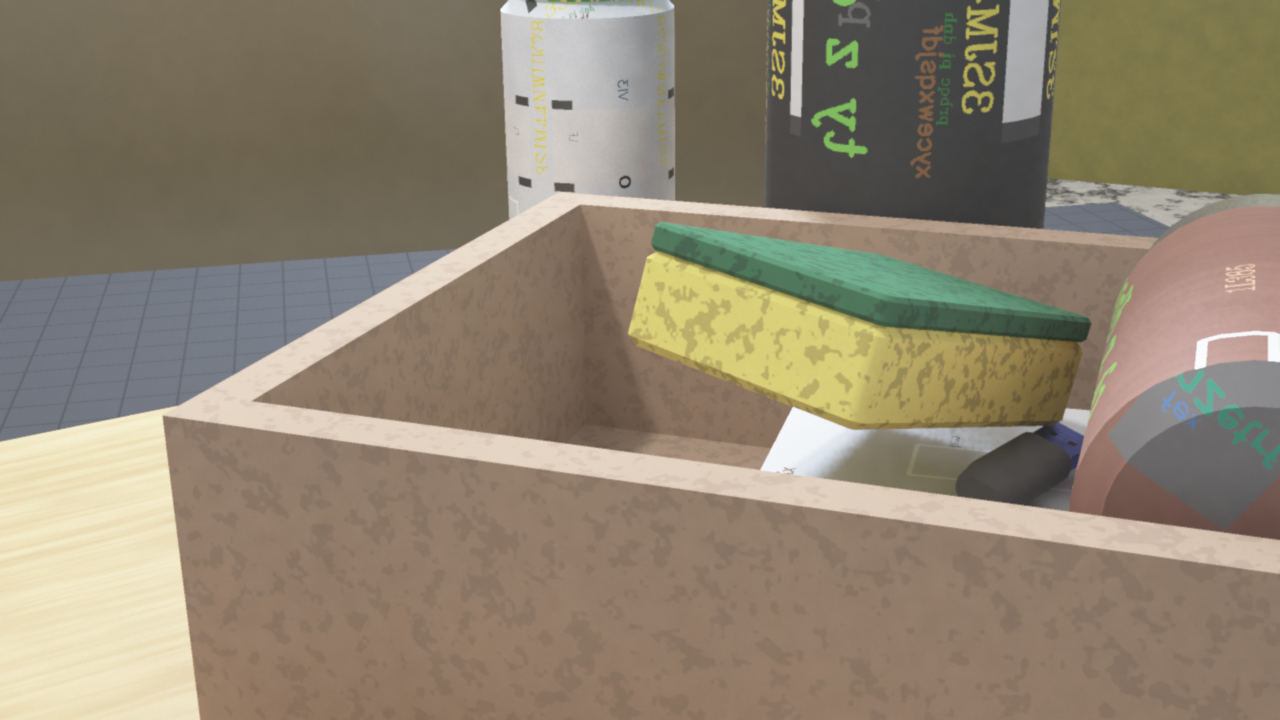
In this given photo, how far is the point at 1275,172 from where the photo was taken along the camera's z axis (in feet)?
11.48

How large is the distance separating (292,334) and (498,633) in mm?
321

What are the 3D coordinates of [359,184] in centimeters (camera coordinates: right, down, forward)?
(-14.8, -9.3, 82.1)

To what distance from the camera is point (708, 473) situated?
0.918 ft

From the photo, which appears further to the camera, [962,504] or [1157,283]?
[1157,283]

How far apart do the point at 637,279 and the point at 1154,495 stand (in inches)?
8.81

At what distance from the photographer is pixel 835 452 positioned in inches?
14.96

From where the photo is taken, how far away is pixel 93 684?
35.7 centimetres

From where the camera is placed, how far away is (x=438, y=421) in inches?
15.65

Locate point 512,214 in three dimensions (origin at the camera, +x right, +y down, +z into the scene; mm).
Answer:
(-46, -53, 562)

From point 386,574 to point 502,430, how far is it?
13.5cm

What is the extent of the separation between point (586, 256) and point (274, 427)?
0.613 ft

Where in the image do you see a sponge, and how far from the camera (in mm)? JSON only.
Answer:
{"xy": [855, 333], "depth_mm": 296}

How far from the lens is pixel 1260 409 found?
26.2cm

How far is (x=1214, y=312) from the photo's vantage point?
29.0 cm

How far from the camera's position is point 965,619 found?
0.860 ft

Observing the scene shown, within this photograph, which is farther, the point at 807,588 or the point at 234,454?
the point at 234,454

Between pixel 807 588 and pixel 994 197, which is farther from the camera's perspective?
pixel 994 197
